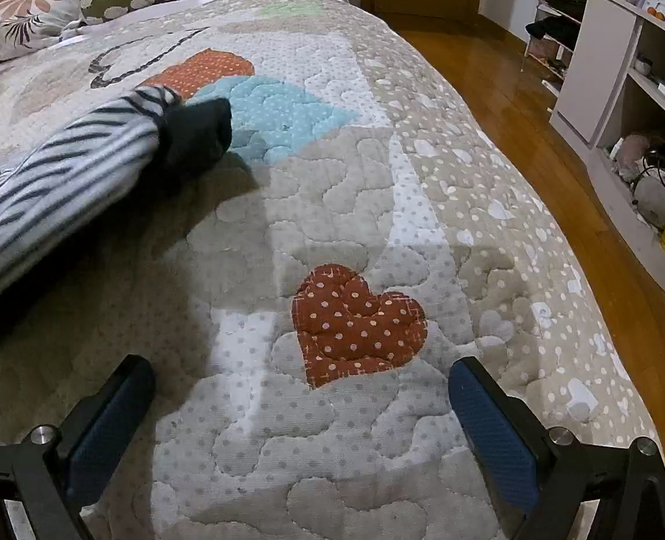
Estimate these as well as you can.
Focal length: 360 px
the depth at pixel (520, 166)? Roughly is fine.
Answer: I'd estimate 1092 mm.
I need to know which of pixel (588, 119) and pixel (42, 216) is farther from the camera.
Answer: Probably pixel (588, 119).
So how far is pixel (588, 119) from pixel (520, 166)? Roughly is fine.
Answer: Looks like 372 mm.
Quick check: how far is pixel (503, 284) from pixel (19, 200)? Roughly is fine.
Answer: I'd say 171 mm.
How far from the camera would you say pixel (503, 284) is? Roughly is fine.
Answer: It's roughly 128 mm from the lens.
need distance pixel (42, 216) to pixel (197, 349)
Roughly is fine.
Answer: Straight line: 63 mm.
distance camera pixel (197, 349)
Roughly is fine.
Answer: Estimated at 104 mm.
